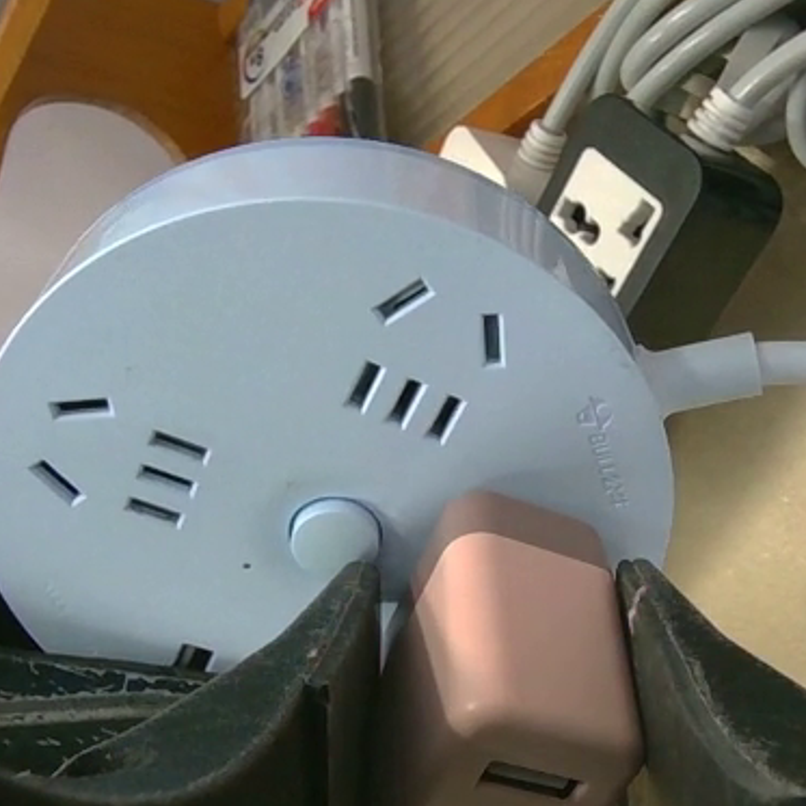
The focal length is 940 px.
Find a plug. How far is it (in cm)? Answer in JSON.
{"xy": [664, 210], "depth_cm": 21.8}
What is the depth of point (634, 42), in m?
0.269
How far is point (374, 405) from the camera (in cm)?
13.5
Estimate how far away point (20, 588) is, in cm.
14.7
